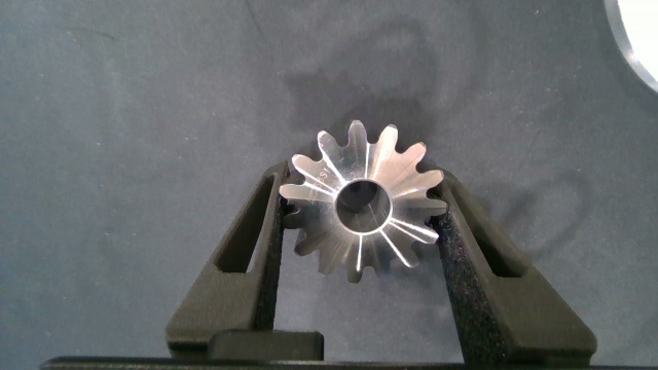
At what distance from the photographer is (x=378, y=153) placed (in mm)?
102

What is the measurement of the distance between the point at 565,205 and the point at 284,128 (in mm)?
135

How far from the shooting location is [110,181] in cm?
16.2

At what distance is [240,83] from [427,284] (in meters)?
0.13

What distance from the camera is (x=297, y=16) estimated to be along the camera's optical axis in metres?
0.14

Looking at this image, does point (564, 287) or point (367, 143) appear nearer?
point (367, 143)

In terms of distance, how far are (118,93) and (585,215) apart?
223 mm

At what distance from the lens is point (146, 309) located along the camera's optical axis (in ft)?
0.59

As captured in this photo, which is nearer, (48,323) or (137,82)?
(137,82)

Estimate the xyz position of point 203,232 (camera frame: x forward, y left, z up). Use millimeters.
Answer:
(167, 63, -24)

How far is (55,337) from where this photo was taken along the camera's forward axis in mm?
191

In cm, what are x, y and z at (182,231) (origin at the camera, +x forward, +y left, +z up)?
(16.8, 7.4, -2.4)

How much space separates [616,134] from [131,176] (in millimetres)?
222

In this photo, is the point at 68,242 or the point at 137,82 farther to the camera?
the point at 68,242

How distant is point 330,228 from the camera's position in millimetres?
101

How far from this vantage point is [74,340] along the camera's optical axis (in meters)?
0.19

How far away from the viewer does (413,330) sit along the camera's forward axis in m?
0.18

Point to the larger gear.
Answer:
[362,210]
